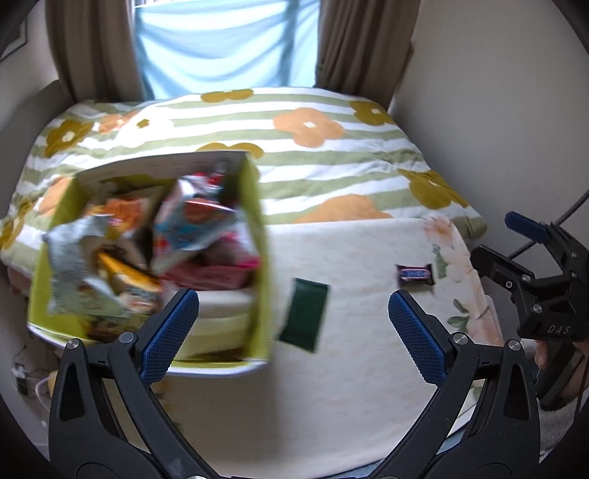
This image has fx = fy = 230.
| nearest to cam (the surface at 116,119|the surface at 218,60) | The surface at 116,119. |
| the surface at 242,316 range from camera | 21.3cm. |
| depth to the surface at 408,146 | 85.1cm. |
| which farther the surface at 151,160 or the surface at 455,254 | The surface at 455,254. |
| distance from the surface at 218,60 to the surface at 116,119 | 68.1cm. |
